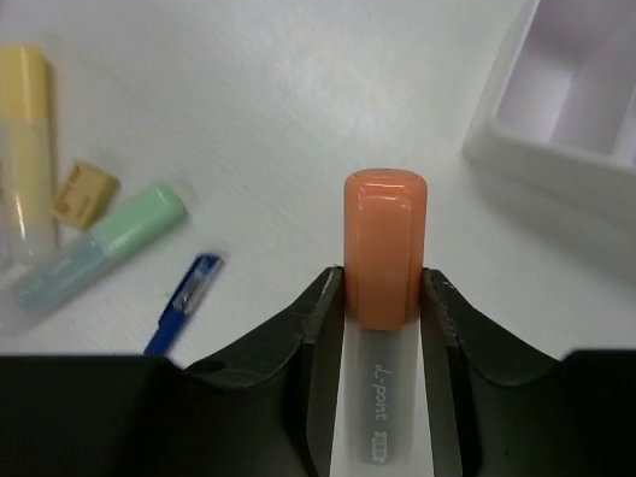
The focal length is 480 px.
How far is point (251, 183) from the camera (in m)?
0.270
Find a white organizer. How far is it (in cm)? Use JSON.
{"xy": [624, 105], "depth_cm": 19.2}
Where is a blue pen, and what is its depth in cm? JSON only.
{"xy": [196, 281], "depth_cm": 25.9}
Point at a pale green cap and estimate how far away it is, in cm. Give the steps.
Location: (153, 211)
Edges: (101, 246), (177, 195)
Apparent size = √((177 - 101)² + (246 - 195)²) = 92 px
Actual size ≈ 4.8 cm
Depth = focal length × actual size / apparent size = 480 × 4.8 / 92 = 25.0 cm
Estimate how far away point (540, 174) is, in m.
0.231
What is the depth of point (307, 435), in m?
0.077
